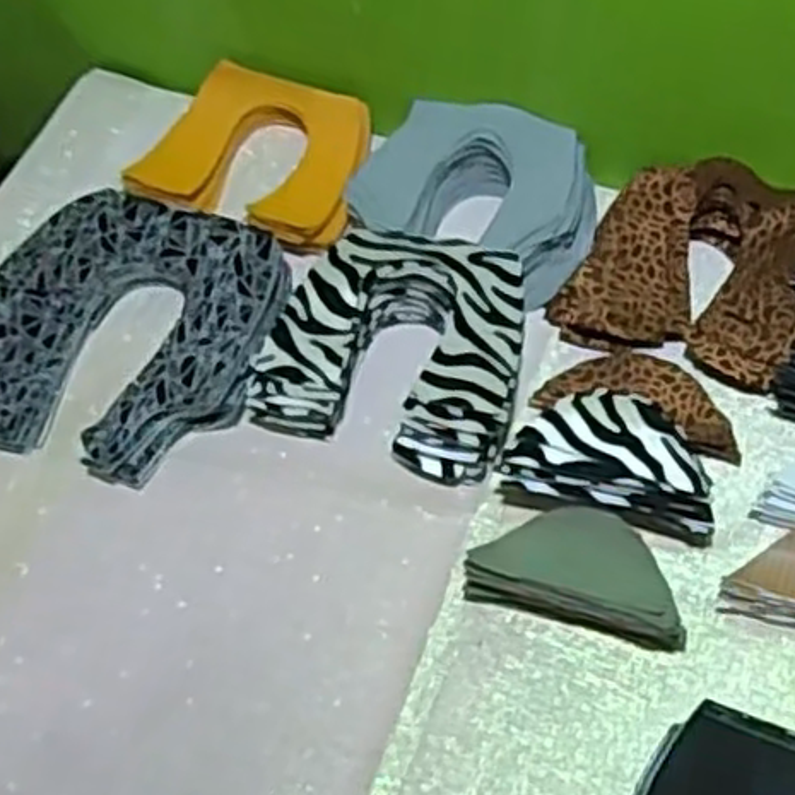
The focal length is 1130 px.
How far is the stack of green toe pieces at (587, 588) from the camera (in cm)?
62.2
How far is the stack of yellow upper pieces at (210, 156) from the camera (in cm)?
79.6
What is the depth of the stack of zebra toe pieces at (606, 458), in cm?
64.5
